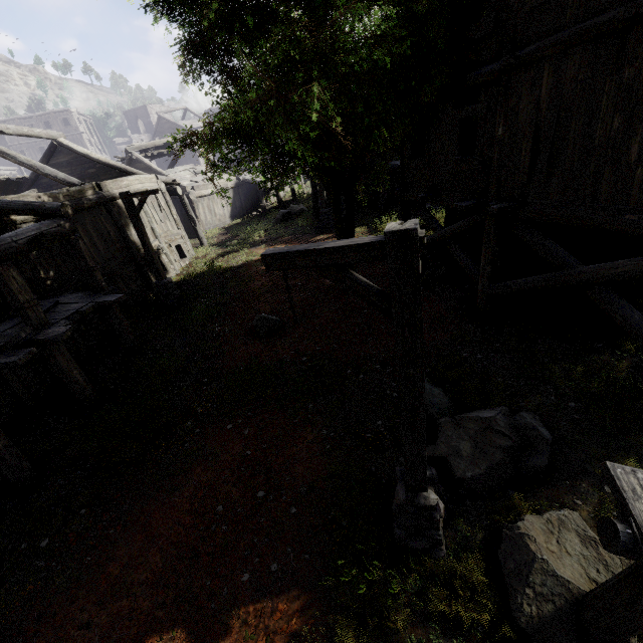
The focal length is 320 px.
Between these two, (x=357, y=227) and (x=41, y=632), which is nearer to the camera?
(x=41, y=632)

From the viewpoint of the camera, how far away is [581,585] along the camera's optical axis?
12.8 feet

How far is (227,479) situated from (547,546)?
5426 mm

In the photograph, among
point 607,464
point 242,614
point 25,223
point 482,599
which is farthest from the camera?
point 25,223

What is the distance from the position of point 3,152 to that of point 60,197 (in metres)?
4.02

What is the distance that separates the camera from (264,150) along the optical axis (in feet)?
19.1

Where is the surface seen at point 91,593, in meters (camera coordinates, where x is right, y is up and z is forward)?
(-3.73, -4.41, 5.22)

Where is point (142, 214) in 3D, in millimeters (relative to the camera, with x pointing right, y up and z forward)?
(-8873, 5294, 15906)

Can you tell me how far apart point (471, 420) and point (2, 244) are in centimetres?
1102

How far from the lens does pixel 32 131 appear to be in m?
15.6

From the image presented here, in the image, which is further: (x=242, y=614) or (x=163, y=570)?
(x=163, y=570)

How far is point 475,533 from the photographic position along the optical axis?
492 centimetres

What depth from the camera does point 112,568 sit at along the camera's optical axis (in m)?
5.49

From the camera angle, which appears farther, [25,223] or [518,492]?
[25,223]

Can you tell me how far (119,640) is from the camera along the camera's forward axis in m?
4.63

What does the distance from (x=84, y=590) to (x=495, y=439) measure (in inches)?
287

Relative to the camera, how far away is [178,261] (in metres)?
18.3

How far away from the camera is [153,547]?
5.67 meters

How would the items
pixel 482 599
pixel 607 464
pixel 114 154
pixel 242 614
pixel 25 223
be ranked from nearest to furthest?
pixel 607 464 → pixel 482 599 → pixel 242 614 → pixel 25 223 → pixel 114 154

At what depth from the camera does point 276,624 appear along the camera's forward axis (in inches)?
177

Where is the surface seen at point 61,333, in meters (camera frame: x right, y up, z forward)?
(-6.28, -0.28, 7.77)

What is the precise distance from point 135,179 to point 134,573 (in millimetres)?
16467

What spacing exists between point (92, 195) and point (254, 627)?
15309 mm
